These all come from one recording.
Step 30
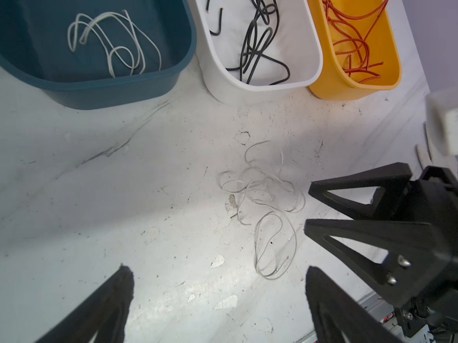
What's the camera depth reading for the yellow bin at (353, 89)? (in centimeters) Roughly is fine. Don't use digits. twenty-nine centimetres
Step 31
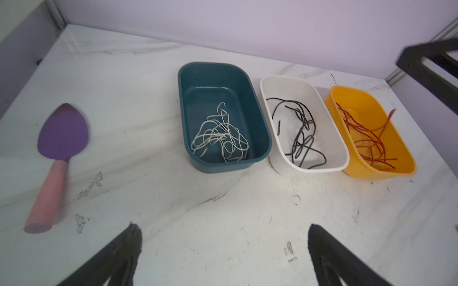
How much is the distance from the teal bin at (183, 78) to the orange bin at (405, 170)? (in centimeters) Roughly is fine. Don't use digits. fifty-four centimetres
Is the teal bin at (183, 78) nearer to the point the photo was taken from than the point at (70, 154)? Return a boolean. false
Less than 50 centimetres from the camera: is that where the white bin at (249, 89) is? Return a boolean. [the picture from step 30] true
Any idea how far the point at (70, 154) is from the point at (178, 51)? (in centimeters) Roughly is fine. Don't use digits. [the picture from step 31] thirty-six centimetres
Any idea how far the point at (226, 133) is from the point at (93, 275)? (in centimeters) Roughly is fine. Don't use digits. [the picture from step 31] thirty-two centimetres
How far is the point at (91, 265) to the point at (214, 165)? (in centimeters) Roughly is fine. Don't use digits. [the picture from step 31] twenty-one centimetres
